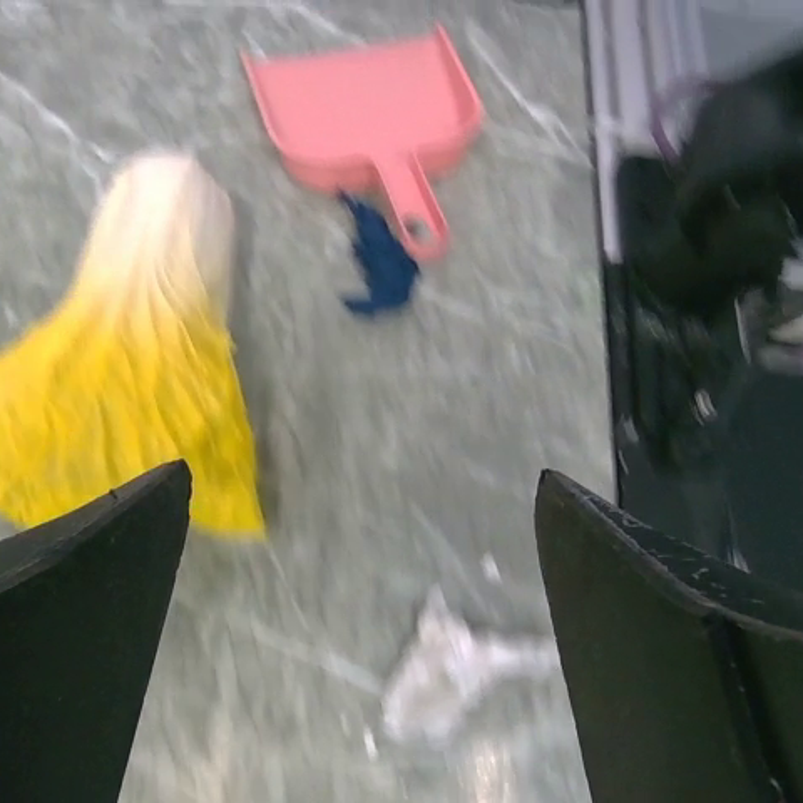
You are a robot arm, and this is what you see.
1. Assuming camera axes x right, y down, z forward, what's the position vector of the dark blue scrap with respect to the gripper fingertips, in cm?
(0.9, -9.8, 24.3)
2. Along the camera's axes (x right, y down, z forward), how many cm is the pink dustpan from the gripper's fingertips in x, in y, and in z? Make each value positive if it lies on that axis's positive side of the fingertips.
(0.3, -21.6, 29.7)
